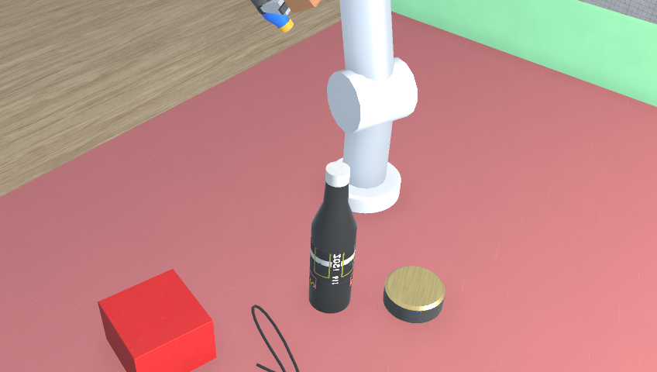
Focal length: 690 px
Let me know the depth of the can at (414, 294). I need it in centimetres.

Roughly 95.6cm.

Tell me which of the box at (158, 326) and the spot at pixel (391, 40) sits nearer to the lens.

The box at (158, 326).

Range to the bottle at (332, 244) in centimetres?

Roughly 88.6cm.

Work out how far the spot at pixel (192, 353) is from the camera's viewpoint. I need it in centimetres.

Roughly 86.4cm.

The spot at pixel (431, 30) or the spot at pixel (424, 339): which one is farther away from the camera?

The spot at pixel (431, 30).

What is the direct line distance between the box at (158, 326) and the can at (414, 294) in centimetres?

Roughly 34.5cm.

